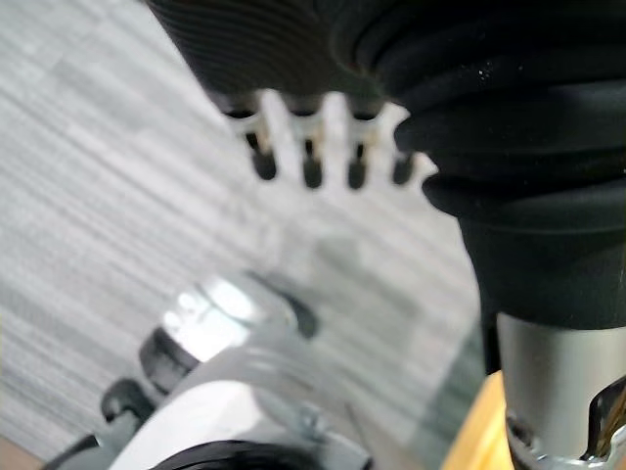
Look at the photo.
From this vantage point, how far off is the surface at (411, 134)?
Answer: 6.7 cm
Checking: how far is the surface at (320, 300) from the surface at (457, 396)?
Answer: 33.2 cm
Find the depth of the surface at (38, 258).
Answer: 49.4 cm
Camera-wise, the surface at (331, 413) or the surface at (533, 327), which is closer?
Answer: the surface at (533, 327)
